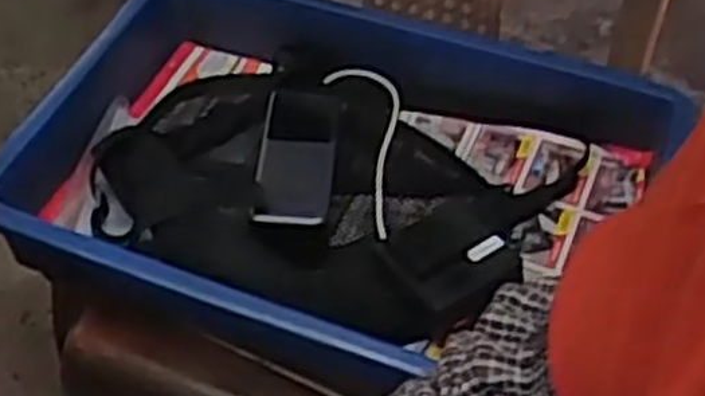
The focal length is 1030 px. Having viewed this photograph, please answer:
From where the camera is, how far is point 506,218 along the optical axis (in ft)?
2.44

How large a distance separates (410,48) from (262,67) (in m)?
0.15

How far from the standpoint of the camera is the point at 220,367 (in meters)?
0.73

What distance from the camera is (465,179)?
771 millimetres

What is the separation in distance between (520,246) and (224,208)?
0.692 ft

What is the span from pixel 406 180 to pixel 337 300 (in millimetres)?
115

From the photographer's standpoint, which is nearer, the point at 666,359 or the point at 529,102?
the point at 666,359

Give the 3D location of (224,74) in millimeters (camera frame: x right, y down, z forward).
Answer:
(-105, -102, 847)

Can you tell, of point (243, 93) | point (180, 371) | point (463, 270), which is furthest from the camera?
point (243, 93)

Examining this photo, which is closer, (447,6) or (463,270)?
(463,270)

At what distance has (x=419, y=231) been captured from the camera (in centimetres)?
69.7

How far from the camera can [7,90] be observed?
5.466 ft

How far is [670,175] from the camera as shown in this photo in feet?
1.00

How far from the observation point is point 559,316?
0.39 metres

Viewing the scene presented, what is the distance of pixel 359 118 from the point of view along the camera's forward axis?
2.610 ft

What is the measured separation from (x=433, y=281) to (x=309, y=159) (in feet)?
0.45

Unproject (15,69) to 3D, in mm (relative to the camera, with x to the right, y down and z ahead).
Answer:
(-544, -208, 1662)

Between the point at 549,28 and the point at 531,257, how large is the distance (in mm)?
924

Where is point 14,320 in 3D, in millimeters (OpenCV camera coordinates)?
(-412, 149, 1263)

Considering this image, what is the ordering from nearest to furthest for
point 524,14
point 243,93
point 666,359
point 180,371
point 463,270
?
point 666,359
point 463,270
point 180,371
point 243,93
point 524,14

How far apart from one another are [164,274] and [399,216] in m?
0.20

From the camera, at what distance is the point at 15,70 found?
5.459ft
